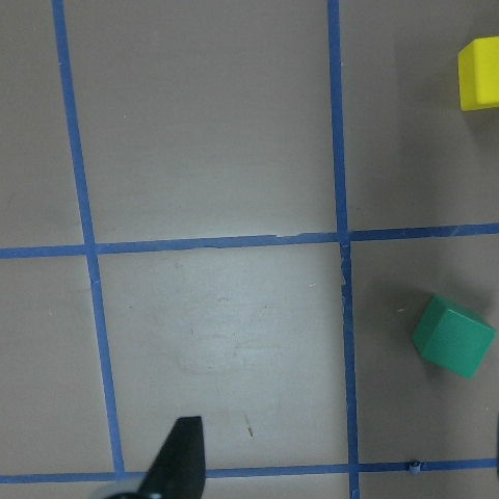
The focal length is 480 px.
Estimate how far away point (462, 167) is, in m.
0.438
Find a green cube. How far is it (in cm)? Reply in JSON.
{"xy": [453, 337], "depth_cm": 41.3}
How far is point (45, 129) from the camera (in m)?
0.436
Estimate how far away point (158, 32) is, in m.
0.421
